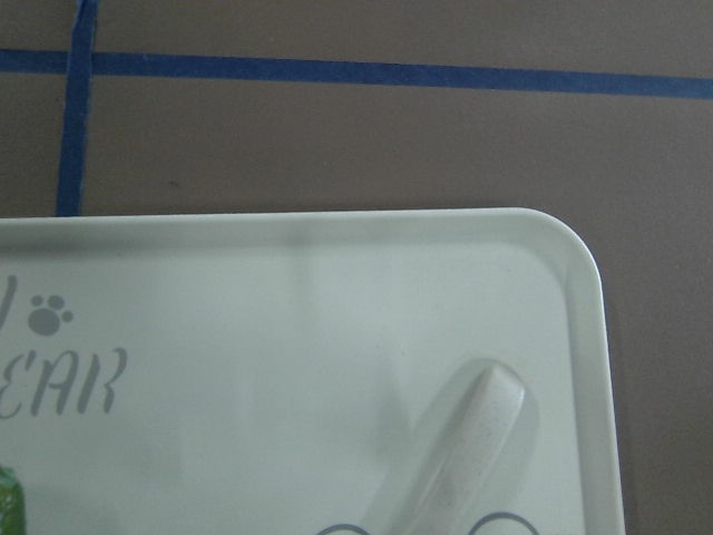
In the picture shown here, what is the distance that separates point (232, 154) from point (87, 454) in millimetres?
127

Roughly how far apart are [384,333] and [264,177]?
8.0cm

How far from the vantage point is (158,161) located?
8.22 inches

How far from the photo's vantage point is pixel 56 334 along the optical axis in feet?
0.640

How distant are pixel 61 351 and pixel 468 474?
16.2 cm

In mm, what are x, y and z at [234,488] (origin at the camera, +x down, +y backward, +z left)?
(82, -194, 46)

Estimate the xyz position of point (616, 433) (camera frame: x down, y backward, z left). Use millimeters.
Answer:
(66, -210, -105)

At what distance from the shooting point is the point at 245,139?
0.698 ft

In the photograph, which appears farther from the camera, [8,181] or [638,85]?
[638,85]

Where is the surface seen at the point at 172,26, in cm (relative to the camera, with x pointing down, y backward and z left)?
(-10.2, -21.6, 7.7)

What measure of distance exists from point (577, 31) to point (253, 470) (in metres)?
0.232

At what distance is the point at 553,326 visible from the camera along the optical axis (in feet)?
0.696

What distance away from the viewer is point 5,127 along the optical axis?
205 millimetres

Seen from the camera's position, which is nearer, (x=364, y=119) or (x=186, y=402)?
(x=186, y=402)

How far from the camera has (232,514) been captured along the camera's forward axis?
192 mm

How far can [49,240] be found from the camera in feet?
0.647

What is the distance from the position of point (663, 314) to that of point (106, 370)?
0.226m

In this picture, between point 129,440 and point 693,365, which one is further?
point 693,365

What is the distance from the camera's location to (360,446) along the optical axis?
0.200 m

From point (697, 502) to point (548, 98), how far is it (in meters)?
0.179

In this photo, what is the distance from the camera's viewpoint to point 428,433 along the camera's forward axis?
203 millimetres
